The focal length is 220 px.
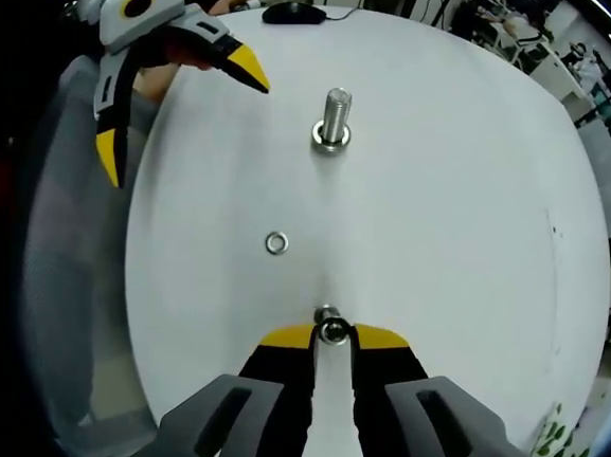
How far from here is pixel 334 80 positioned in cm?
22.7

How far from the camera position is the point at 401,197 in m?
0.195

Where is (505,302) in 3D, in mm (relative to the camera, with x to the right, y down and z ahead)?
(227, 86, 170)

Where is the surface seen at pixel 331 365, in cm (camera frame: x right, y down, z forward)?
(2.0, 11.6, 16.3)

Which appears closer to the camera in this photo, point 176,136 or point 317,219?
point 317,219

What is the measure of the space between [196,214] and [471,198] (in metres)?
0.284

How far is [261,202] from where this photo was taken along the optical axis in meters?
0.194

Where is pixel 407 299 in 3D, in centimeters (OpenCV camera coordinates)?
(8.8, 6.3, 17.5)

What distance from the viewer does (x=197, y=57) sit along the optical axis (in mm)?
145

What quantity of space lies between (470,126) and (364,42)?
204 mm

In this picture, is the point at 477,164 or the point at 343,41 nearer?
the point at 477,164

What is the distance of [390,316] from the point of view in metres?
0.172

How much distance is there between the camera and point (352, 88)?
225mm

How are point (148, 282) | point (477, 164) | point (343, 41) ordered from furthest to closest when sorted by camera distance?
point (343, 41) → point (477, 164) → point (148, 282)

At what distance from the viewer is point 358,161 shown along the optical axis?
203mm

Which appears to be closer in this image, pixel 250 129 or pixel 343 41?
pixel 250 129

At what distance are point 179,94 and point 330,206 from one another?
25.5cm

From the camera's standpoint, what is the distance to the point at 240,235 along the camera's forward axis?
0.187 meters

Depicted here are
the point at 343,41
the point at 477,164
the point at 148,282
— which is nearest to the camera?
the point at 148,282

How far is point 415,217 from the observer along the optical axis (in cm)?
19.1

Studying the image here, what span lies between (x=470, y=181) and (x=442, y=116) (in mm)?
92

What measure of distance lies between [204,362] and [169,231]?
0.126 meters

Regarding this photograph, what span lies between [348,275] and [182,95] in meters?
0.297
